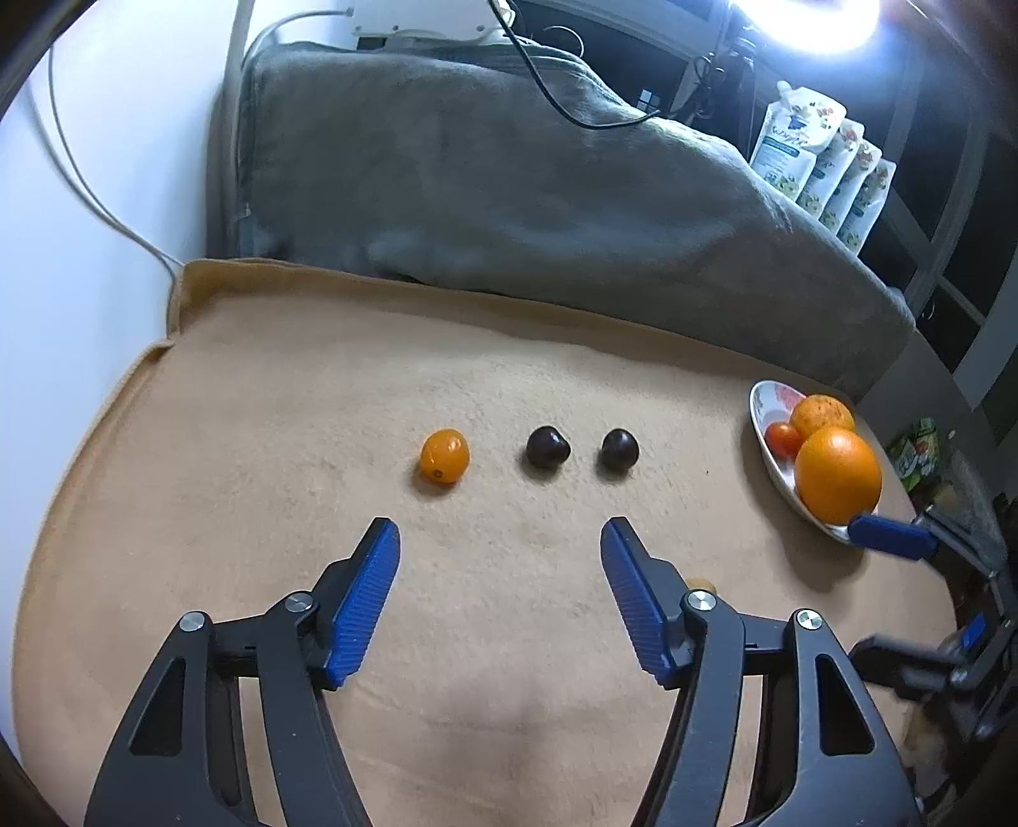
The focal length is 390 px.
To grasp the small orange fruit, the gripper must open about 1 in.
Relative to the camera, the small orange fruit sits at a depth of 7 in.
